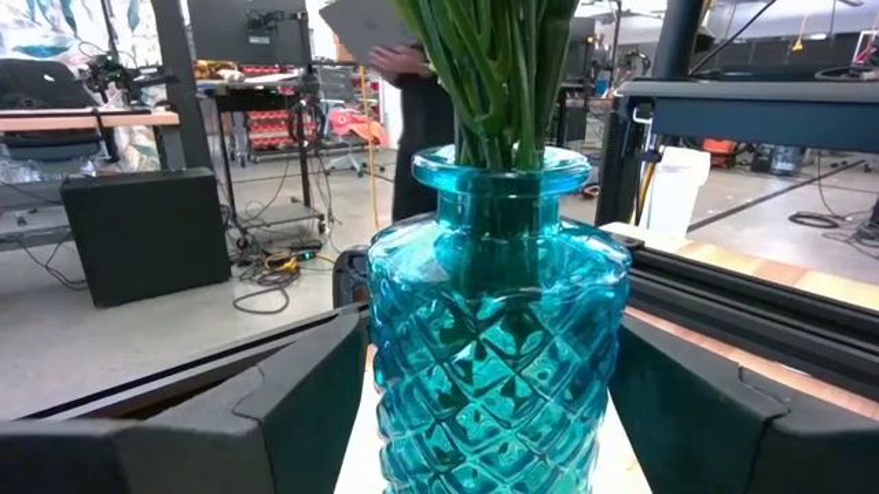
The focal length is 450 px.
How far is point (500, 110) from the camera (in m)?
0.080
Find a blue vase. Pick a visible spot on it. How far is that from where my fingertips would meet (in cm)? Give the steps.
Where the fingertips would meet: at (484, 329), depth ≈ 11.0 cm
Blue vase: at (499, 281), depth ≈ 8.0 cm
Forward = object depth − fingertip depth = 8.0 − 11.0 = -3.0 cm
Right of the fingertips ≈ 0.0 cm
Down from the fingertips ≈ -1.4 cm
Straight-line distance = √(forward² + right² + down²) = √((-3.0)² + 0.0² + (-1.4)²) = 3.3 cm
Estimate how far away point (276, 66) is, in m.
2.701
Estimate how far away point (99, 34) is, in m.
3.479
